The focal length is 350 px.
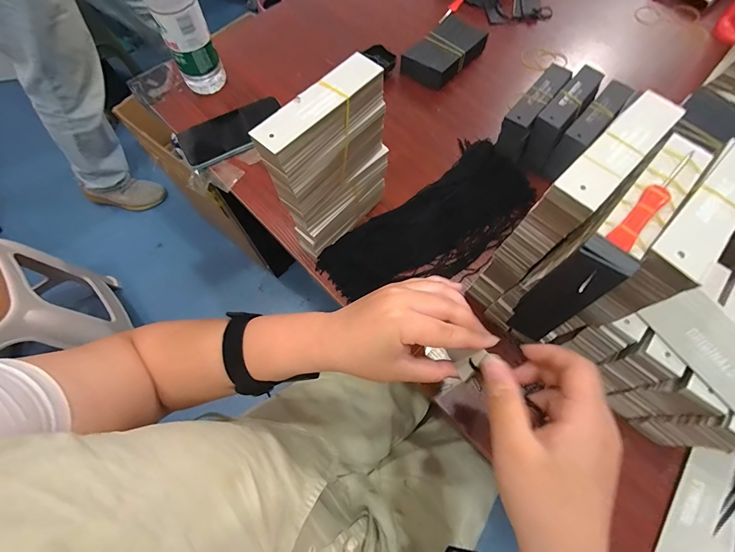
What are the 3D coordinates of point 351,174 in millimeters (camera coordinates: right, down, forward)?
(-18, -110, 383)

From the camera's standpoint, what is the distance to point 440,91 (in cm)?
59.5

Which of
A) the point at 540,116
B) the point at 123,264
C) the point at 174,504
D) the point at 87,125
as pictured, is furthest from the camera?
the point at 123,264

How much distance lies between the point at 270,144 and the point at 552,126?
1.218 ft

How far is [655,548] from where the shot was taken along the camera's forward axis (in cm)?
33.6

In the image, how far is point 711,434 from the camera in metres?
0.297

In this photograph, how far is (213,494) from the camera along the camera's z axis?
8.45 inches

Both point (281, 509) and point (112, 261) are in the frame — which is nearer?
point (281, 509)

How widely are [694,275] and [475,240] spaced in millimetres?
259

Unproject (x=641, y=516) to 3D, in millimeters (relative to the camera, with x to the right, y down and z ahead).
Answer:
(275, 242, 354)

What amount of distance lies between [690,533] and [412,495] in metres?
0.286

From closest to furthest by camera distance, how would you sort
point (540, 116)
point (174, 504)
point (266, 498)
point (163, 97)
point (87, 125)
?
point (174, 504) → point (266, 498) → point (540, 116) → point (163, 97) → point (87, 125)

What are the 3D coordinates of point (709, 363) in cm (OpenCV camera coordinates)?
(28.1, 7.2, 29.0)

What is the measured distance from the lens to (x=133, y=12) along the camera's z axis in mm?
1051

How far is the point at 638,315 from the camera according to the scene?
12.50 inches

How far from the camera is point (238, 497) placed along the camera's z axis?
0.223 meters

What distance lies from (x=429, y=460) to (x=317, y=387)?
0.611ft

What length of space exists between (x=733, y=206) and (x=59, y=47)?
132.8 centimetres

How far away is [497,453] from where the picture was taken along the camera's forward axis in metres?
0.212

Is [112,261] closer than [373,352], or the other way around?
[373,352]

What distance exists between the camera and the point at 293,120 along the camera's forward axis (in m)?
0.285

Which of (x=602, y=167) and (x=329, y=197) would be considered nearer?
(x=602, y=167)

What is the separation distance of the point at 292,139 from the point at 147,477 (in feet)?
0.799
